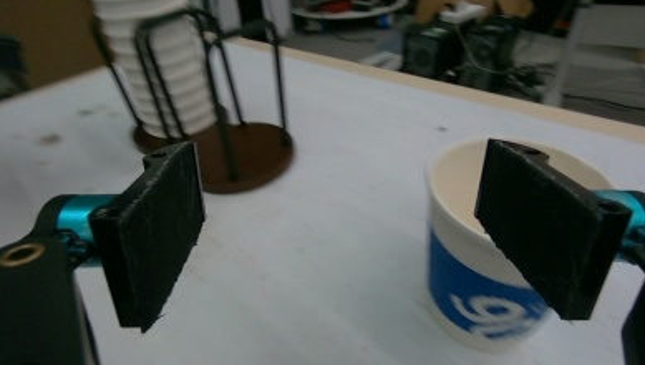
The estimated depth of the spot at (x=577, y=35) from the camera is 146 centimeters.
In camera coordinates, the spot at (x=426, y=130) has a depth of 37 centimeters.
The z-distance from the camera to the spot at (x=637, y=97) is 168 centimeters.
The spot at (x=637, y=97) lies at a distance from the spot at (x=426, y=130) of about 190 centimeters.
